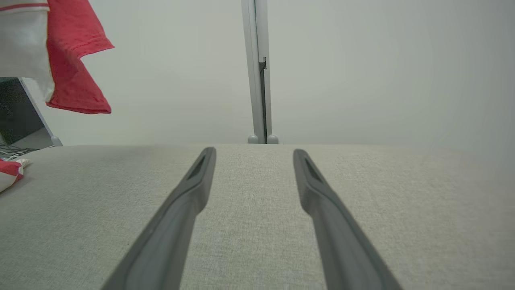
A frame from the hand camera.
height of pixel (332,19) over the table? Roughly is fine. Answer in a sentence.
Pixel (332,19) is 23 cm above the table.
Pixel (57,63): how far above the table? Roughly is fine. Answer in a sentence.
Pixel (57,63) is 18 cm above the table.
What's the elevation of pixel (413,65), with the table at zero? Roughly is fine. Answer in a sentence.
Pixel (413,65) is 11 cm above the table.
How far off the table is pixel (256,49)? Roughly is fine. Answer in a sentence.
Measured up from the table, pixel (256,49) is at 17 cm.
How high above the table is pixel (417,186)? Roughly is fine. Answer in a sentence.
Pixel (417,186) is 0 cm above the table.
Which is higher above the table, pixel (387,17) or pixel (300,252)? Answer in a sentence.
Of pixel (387,17) and pixel (300,252), pixel (387,17) is higher.
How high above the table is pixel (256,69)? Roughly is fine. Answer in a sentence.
Measured up from the table, pixel (256,69) is at 11 cm.
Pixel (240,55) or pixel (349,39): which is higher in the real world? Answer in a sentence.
Of pixel (240,55) and pixel (349,39), pixel (349,39) is higher.
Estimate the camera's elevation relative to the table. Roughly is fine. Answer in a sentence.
The lens's height over the table is 18 cm.
